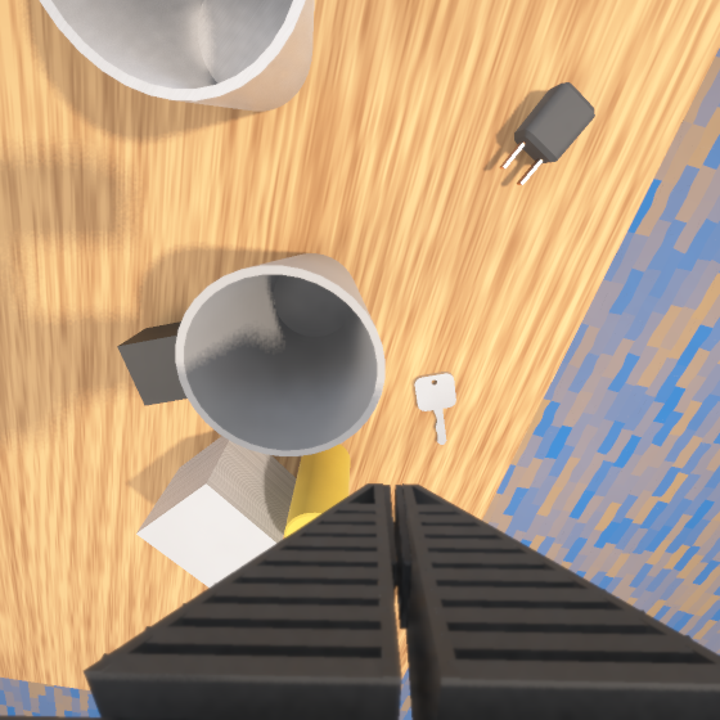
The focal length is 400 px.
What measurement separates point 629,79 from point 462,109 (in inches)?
3.28

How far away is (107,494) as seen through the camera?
307mm

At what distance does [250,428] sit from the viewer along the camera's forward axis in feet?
0.54

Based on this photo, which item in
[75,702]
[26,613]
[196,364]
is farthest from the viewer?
[75,702]

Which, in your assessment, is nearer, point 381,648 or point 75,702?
point 381,648

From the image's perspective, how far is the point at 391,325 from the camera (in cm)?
25.1

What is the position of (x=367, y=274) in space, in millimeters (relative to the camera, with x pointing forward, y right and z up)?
(238, 4, 51)

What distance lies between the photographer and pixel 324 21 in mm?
190

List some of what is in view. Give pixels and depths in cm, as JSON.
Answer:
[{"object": "block", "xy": [154, 364], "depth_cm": 22.8}, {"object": "cylinder", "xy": [318, 486], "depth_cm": 24.0}, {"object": "cup", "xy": [282, 356], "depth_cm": 22.0}, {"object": "cube", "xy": [220, 511], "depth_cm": 23.2}, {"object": "key", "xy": [436, 397], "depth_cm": 26.7}, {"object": "charger", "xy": [552, 126], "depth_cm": 18.9}]

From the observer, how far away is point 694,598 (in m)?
1.27

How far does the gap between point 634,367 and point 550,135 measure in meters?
0.96

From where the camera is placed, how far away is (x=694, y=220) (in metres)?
0.82

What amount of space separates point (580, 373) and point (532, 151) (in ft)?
2.93

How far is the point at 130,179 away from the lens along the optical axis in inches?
8.60

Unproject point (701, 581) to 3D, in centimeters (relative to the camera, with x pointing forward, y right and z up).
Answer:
(124.5, 107.4, -69.8)

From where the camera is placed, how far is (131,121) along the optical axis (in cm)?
20.7

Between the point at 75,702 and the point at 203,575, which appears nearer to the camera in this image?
the point at 203,575

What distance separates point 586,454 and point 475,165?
1063 mm
